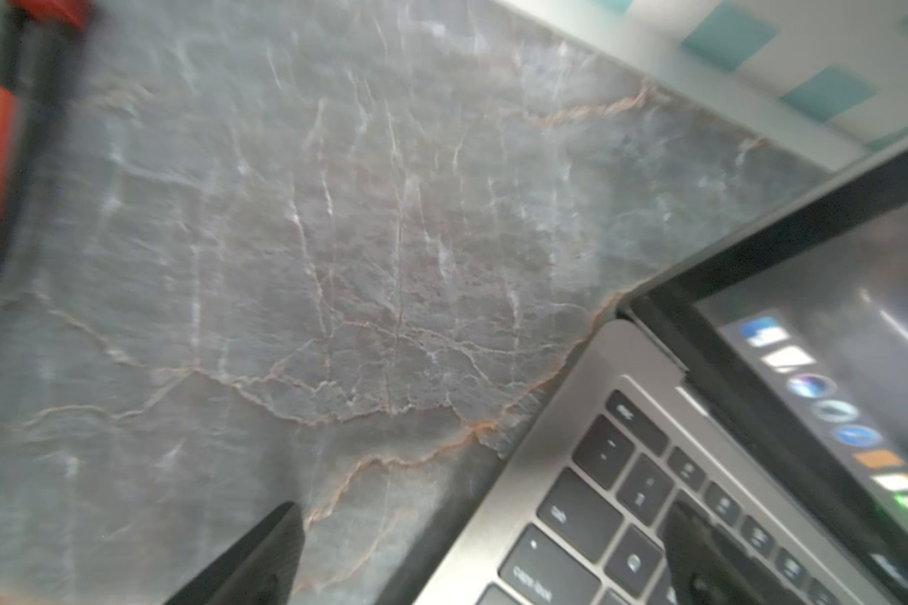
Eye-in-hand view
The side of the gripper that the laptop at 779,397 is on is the right.
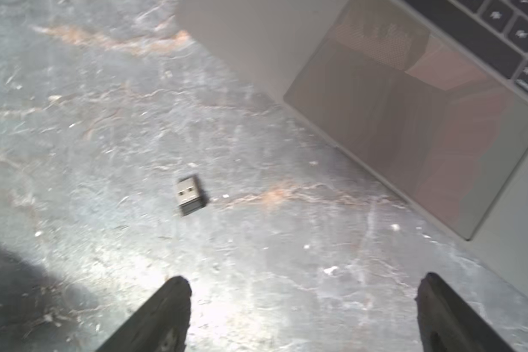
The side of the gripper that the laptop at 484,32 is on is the right.
